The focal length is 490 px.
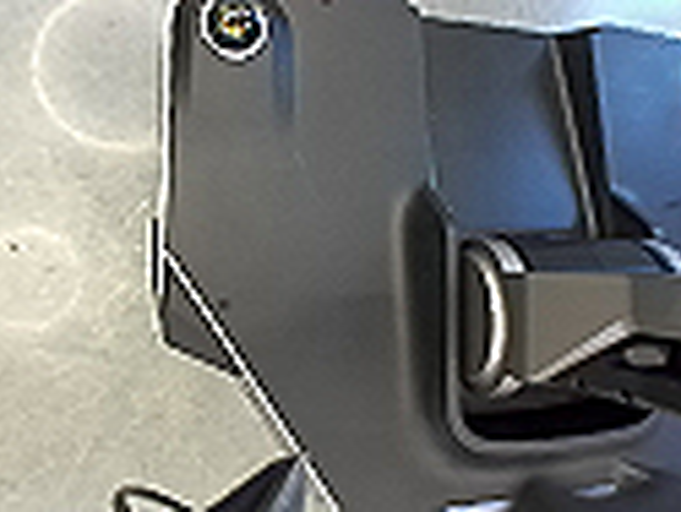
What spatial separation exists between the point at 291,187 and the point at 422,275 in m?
0.130

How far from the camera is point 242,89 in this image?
417 mm

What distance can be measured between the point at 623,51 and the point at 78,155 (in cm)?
67.9

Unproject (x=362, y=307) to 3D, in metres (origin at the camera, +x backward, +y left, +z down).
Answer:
(-0.404, -0.018, 0.042)

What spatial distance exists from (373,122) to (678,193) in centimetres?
33.4

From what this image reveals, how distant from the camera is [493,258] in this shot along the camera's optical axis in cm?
35.7

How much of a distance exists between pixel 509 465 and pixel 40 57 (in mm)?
747

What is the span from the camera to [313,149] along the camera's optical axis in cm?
42.2

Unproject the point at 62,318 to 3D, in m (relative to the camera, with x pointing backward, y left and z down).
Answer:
(-0.684, 0.367, 0.083)

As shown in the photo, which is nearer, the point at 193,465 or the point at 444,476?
the point at 444,476

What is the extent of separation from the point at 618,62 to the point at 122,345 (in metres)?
0.698

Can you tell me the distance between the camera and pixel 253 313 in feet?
1.294

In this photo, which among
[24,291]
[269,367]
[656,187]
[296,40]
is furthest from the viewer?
[24,291]

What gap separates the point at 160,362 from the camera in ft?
2.293

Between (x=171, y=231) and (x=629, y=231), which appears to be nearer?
(x=171, y=231)

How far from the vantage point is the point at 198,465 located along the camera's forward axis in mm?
704

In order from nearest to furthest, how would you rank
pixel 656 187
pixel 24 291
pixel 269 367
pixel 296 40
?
pixel 269 367, pixel 296 40, pixel 656 187, pixel 24 291

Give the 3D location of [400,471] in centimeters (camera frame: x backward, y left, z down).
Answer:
(-39.1, -4.8, 17.2)

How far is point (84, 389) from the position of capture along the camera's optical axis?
684mm

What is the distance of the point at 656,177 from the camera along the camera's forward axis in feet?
1.611

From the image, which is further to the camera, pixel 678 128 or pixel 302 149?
pixel 678 128

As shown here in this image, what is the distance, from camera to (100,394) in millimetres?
687

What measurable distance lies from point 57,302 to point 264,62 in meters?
0.464
